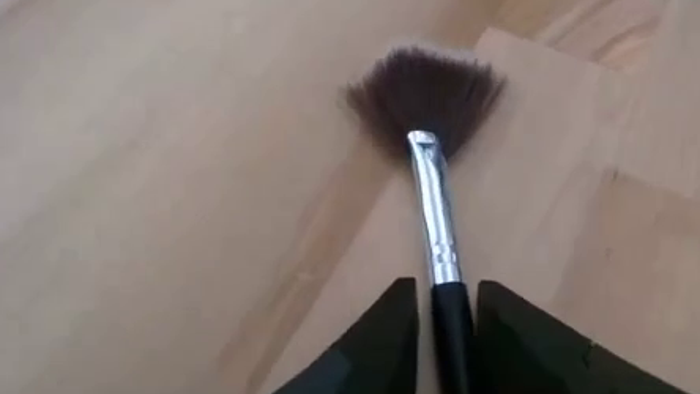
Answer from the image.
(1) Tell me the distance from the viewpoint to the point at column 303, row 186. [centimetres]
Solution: 9.1cm.
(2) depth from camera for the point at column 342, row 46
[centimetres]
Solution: 11.2cm.
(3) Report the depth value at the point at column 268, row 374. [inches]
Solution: 3.1in.
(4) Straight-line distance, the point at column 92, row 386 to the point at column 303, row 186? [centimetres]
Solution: 4.6cm.
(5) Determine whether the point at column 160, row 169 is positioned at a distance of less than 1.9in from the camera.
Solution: No.
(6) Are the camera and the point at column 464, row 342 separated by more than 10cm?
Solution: No.
